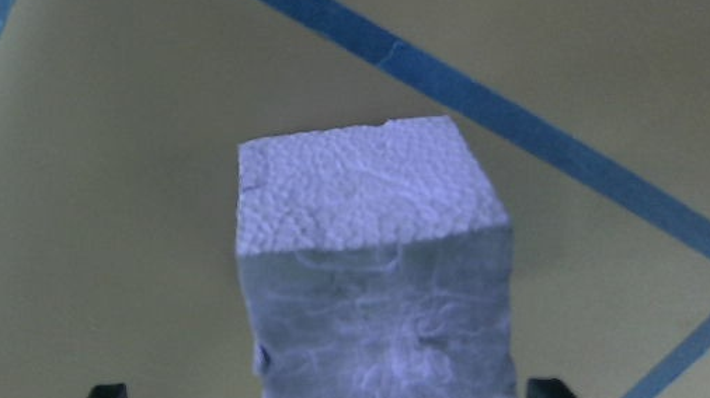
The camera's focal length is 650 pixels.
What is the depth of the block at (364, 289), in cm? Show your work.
True size ≈ 5.5 cm
Edge pixels: (246, 304), (508, 272)
Apparent size = √((508 − 246)² + (304 − 272)²) = 264 px
Depth = focal length × true size / apparent size = 650 × 5.5 / 264 = 13.5 cm
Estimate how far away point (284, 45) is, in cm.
17.4
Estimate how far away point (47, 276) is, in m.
0.21
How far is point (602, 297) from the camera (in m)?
0.20
